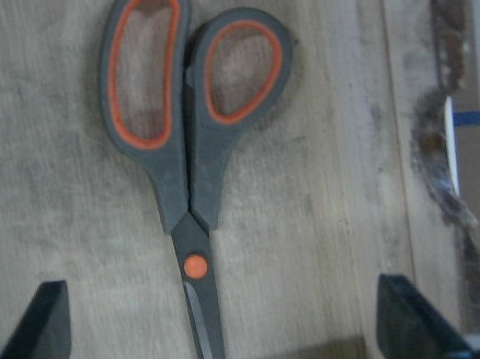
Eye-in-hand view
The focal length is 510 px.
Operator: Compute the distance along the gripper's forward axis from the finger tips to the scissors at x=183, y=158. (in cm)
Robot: Roughly 5.3 centimeters ahead of the tips.
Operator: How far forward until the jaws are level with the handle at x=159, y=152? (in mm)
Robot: Looks like 51 millimeters.
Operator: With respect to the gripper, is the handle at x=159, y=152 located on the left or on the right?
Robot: Should be left.
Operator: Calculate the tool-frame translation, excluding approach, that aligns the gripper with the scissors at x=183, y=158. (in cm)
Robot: Move 1.2 centimeters to the left and 3.0 centimeters up.
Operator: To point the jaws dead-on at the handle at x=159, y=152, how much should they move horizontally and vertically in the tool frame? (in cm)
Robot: The sideways and vertical offset from the gripper's axis to the handle at x=159, y=152 is 2.2 centimeters to the left and 3.3 centimeters up.
